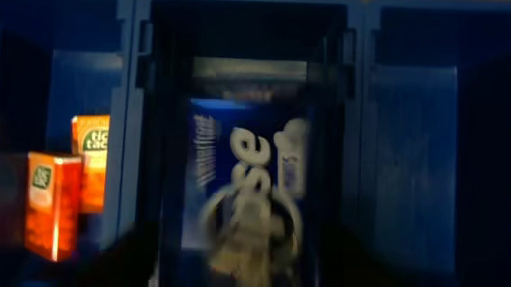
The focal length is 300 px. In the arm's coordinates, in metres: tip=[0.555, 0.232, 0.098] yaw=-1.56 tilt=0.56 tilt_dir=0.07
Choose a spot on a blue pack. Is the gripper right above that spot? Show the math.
Blue pack: pixel (236, 202)
Going straight down, the gripper lands at: (249, 185)
Gap right in the image ≈ -0.007 m
Gap up in the image ≈ -0.011 m
Image right, in the arm's axes = (cos(yaw), sin(yaw)) = (cos(-1.56), sin(-1.56)) = (0.011, -1.000)
Image up, in the arm's axes = (-sin(yaw), cos(yaw)) = (1.000, 0.011)
Move = gap right × image right + gap up × image up = -0.007 × (0.011, -1.000) + (-0.011) × (1.000, 0.011) = (-0.011, 0.007) m
New position = tip + move = (0.555, 0.232) + (-0.011, 0.007) = (0.544, 0.239) m
Distance to move = √((-0.011)² + 0.007²) = 0.013 m
Lined up (within 0.02 m)? 0.013 < 0.02, so yes
